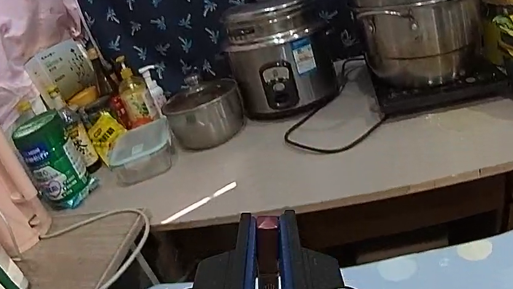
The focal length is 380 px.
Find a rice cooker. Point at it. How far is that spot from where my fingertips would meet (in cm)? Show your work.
Where the fingertips would meet: at (272, 236), depth ≈ 12.9 cm
Rice cooker: at (278, 52), depth ≈ 80.4 cm
Forward = object depth - fingertip depth = 80.4 - 12.9 = 67.5 cm
Right of the fingertips ≈ 1.9 cm
Down from the fingertips ≈ -20.5 cm
Distance = sqrt(forward^2 + right^2 + down^2) = sqrt(67.5^2 + 1.9^2 + (-20.5)^2) = 70.6 cm
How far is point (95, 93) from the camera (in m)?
1.038
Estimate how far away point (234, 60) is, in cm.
85.9
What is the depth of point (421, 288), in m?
0.405
